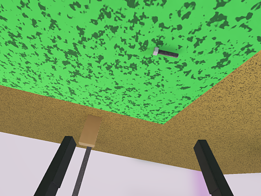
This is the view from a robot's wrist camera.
the bolt seen at (164, 52) distance from viewpoint (metres): 0.215
range to point (115, 132) (metres): 2.443
point (155, 71)-point (233, 136) closer to camera: point (155, 71)
range point (115, 132) to the bolt seen at (164, 52) (metres): 2.365
measured depth of point (42, 20) (metres): 0.207
estimated depth of point (207, 65) (metres): 0.235
point (216, 139) camera range (metres): 2.080
